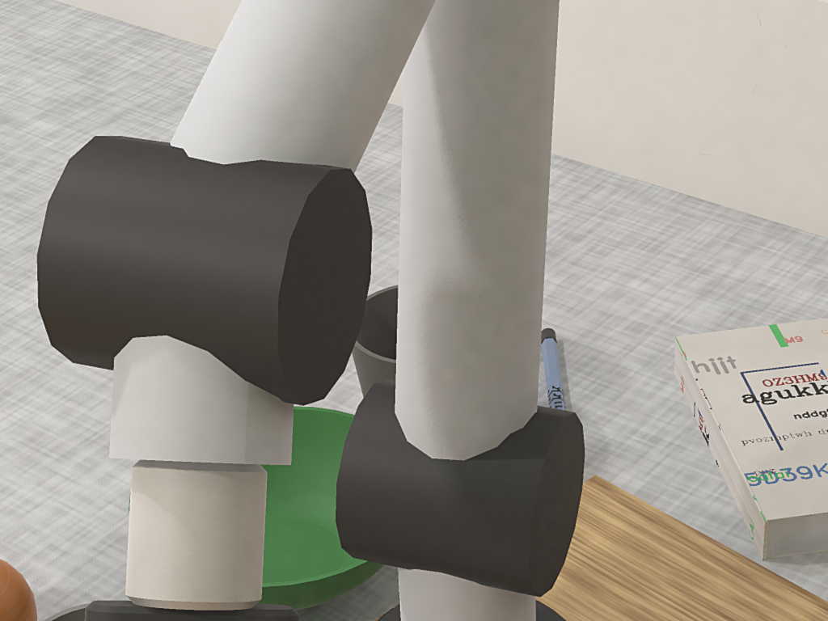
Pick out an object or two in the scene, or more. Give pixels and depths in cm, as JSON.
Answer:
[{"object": "pencil", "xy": [552, 369], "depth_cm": 126.0}]

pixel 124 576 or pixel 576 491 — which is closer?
pixel 576 491

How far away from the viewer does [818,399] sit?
46.76 inches

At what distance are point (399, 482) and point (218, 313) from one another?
242mm

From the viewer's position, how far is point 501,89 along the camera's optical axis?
2.770 feet

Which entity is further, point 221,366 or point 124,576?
point 124,576

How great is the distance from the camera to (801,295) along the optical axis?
52.68 inches

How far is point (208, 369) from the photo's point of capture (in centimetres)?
70.0

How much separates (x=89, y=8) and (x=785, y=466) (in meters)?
0.889

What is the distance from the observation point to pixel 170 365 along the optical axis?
701 millimetres

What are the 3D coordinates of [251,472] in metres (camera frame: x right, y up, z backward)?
(-0.057, -0.057, -0.716)

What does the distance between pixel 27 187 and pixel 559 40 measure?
1.344 feet

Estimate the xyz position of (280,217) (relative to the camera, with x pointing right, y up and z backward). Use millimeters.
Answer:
(-45, 32, -688)

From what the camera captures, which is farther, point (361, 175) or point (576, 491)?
point (361, 175)

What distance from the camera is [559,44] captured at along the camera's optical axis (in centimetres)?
147.1

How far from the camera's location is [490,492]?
0.898 metres

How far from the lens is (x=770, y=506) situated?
3.624 ft

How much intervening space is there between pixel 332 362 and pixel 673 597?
0.407 m
